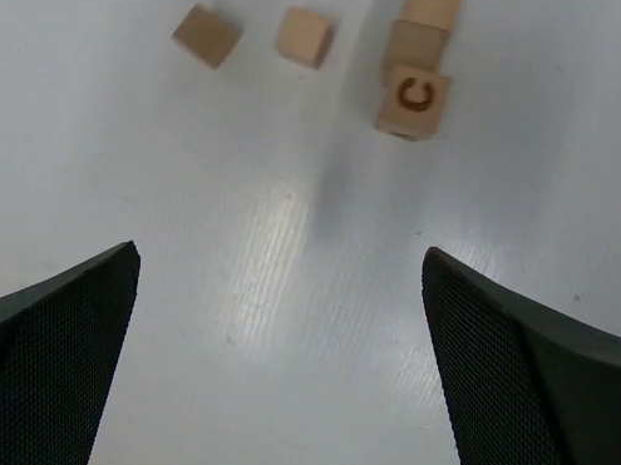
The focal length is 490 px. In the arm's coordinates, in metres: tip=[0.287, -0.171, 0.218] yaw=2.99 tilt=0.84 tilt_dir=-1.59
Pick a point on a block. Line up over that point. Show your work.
Block: pixel (205, 33)
Spot straight below the gripper: (334, 206)
Error right in the image ≈ -0.087 m
Error up in the image ≈ 0.120 m
Image right, in the arm's axes = (cos(yaw), sin(yaw)) = (cos(2.99), sin(2.99)) = (-0.989, 0.151)
Image up, in the arm's axes = (-sin(yaw), cos(yaw)) = (-0.151, -0.989)
Move = error right × image right + error up × image up = -0.087 × (-0.989, 0.151) + 0.120 × (-0.151, -0.989) = (0.068, -0.132) m
Goal = tip + move = (0.287, -0.171) + (0.068, -0.132) = (0.355, -0.303) m
Distance to move = √(0.068² + (-0.132)²) = 0.148 m
Lined up already (within 0.02 m)? 0.148 ≥ 0.02, so no
